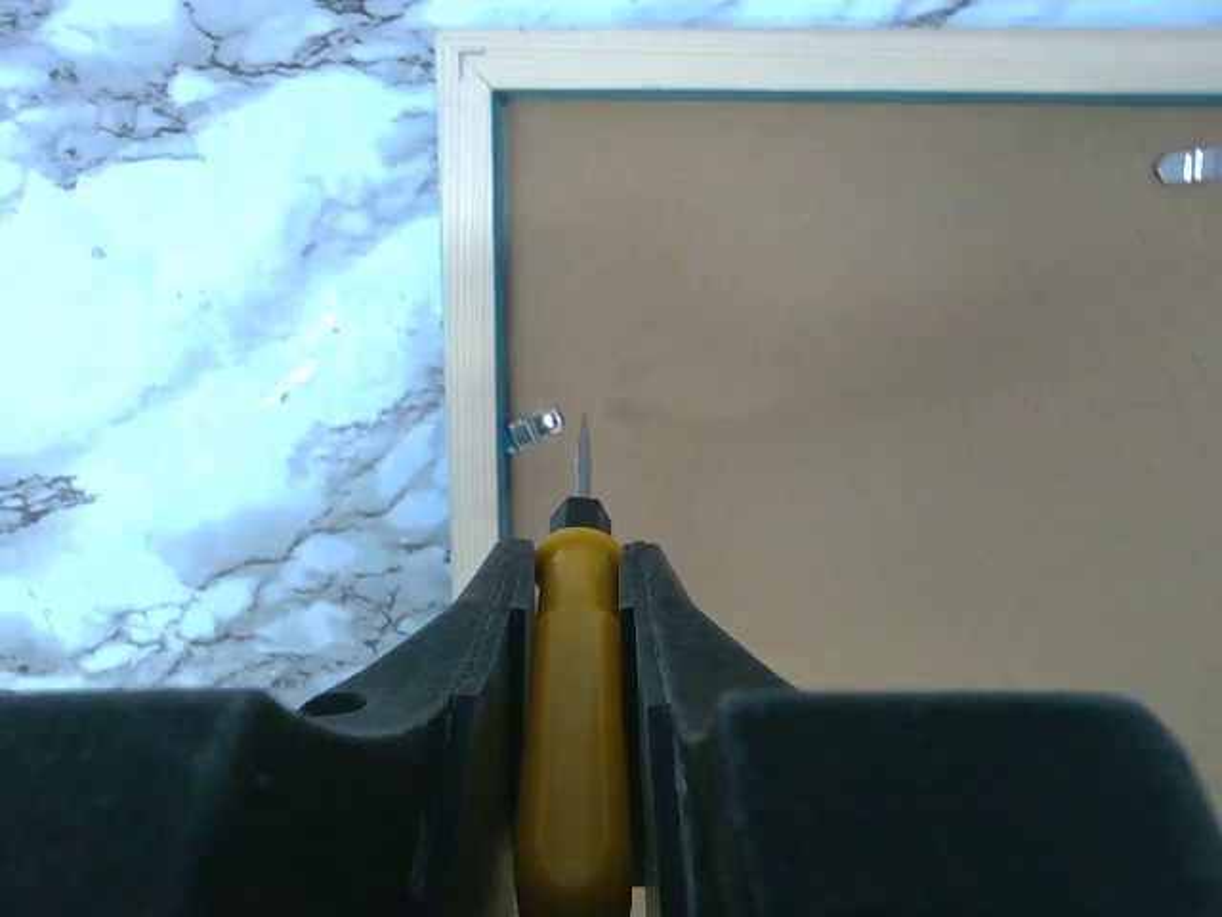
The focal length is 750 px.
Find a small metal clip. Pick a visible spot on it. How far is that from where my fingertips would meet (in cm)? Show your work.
Where the fingertips would meet: pixel (585, 562), depth ≈ 14.9 cm
Small metal clip: pixel (524, 430), depth ≈ 22.9 cm
Forward = object depth − fingertip depth = 22.9 − 14.9 = 8.0 cm
Right of the fingertips ≈ -2.2 cm
Down from the fingertips ≈ -2.9 cm
Distance = √(forward² + right² + down²) = √(8.0² + (-2.2)² + (-2.9)²) = 8.8 cm
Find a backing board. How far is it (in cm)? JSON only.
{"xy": [888, 354], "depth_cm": 21.5}
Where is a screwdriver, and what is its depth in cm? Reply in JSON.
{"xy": [575, 835], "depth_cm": 8.1}
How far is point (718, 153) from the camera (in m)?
0.206
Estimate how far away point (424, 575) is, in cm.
25.0
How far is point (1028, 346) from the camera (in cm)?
21.1
